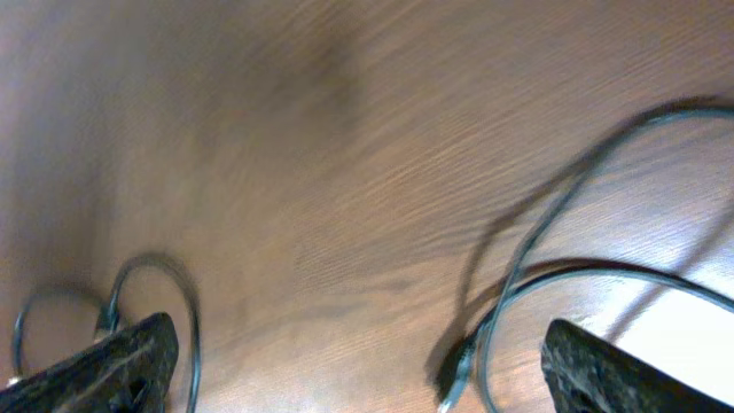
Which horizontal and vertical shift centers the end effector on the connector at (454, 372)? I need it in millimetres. right by 60 millimeters, then down by 134 millimeters
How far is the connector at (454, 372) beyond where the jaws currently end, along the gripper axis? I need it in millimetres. about 109 millimeters
